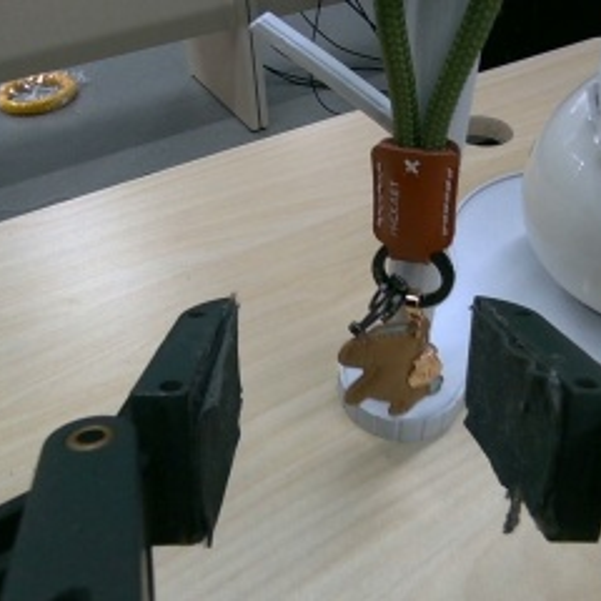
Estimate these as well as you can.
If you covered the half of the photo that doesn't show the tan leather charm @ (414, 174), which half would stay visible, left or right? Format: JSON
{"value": "right"}
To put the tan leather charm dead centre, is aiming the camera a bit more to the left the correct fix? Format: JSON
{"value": "no"}
